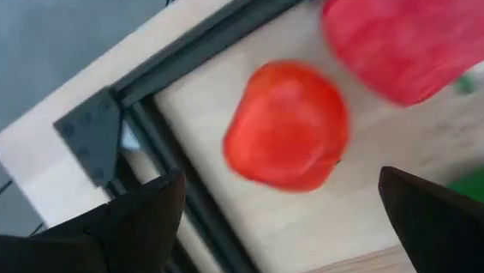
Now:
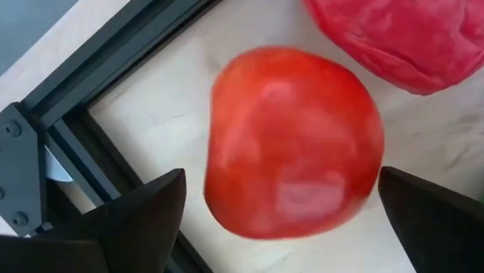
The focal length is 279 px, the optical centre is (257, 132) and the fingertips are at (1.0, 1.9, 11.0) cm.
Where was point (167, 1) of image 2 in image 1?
[226, 25]
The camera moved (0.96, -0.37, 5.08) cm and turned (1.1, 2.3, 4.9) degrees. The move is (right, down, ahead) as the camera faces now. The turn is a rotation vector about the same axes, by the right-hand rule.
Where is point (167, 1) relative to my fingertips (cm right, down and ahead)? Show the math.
Same point in image 1: (226, 25)
Lens distortion: small
Corrected for the turn = (226, 25) rotated by (-1.1, -2.3, -4.9) degrees = (206, 34)
Disparity in x = 206 - 167 = 39 px
Pixels from centre = 206 - 257 = -51 px
Depth = (focal length * move right - pixels from centre * move ahead) / disparity = (279 * 0.96 - (-51) * 5.08) / 39 = (267.84 - (-259.08)) / 39 = 526.92 / 39 = 13.5 cm
Right of the camera = (x - centre x) * depth / focal length = (167 - 257) * 13.5 / 279 = -4.4 cm
Down from the camera = (y - centre y) * depth / focal length = (1 - 132) * 13.5 / 279 = -6.3 cm
From the fingertips = (right, down, depth) - fingertips = (-4.4, -6.3, 13.5) - (1.0, 1.9, 11.0) = (-5.4, -8.2, 2.5) cm
Between the fingers? no
